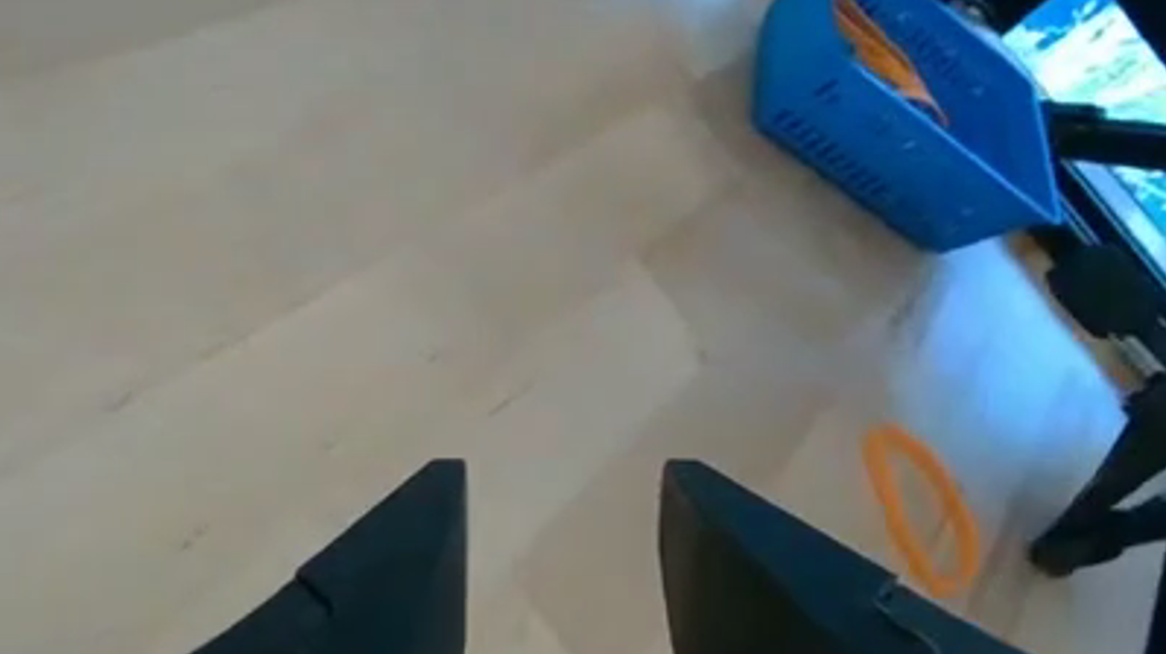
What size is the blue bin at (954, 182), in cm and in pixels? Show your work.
True span: about 16.6 cm
Opposite edges: (772, 5), (1056, 215)
Span in the image = sqrt((1056 - 772)^2 + (215 - 5)^2) = 353 px
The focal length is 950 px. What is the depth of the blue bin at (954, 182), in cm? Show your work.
Depth = focal length * true span / span in the image = 950 * 16.6 / 353 = 44.7 cm
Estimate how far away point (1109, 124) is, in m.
0.51
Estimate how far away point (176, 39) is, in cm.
28.9
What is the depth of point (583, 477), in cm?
29.6
